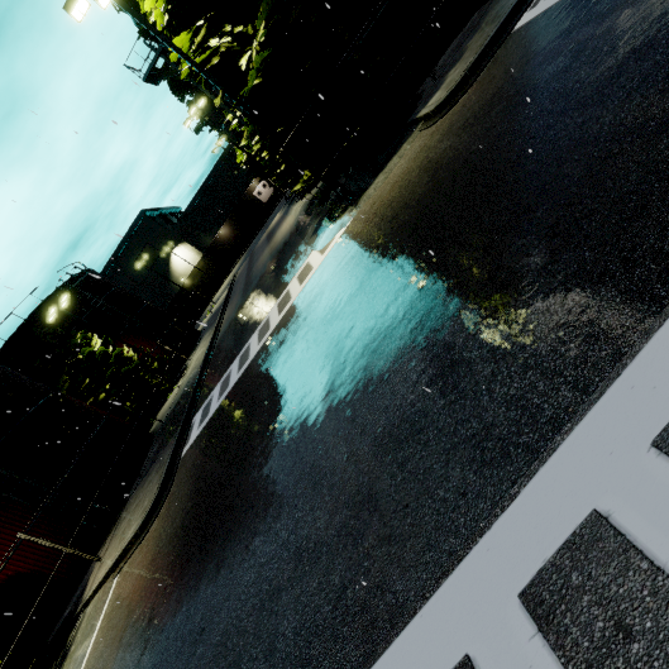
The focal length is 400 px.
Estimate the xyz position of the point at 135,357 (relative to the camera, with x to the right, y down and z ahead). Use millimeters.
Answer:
(-15877, 1815, 33920)

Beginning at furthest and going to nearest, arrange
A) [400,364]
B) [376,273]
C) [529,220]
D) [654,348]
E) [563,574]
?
[376,273] → [400,364] → [529,220] → [654,348] → [563,574]

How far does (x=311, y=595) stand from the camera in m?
4.74

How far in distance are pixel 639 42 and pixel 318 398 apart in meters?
7.36

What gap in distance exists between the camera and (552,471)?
3053mm

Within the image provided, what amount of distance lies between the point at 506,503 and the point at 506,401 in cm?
98

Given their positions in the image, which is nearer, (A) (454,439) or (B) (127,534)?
(A) (454,439)

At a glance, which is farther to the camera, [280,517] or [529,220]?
[280,517]

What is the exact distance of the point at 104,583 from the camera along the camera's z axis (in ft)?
46.9

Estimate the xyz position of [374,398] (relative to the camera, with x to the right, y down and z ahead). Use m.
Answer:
(0.62, 0.95, 5.99)

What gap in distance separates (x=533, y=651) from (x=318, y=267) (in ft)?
42.3

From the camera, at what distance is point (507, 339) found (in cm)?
427

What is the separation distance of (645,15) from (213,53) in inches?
516

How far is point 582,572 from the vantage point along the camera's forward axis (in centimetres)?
252

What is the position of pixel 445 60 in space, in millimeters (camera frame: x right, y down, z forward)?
(4176, -10222, 14743)

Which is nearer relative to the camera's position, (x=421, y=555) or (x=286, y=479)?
(x=421, y=555)

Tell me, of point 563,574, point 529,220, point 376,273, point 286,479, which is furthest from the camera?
point 376,273

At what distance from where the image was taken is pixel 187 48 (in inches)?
565

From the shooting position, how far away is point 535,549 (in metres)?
2.85

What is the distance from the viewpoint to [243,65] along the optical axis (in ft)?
44.9

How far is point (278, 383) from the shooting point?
10567 mm

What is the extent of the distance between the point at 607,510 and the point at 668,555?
41cm

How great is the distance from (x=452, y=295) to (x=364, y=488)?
2.91m
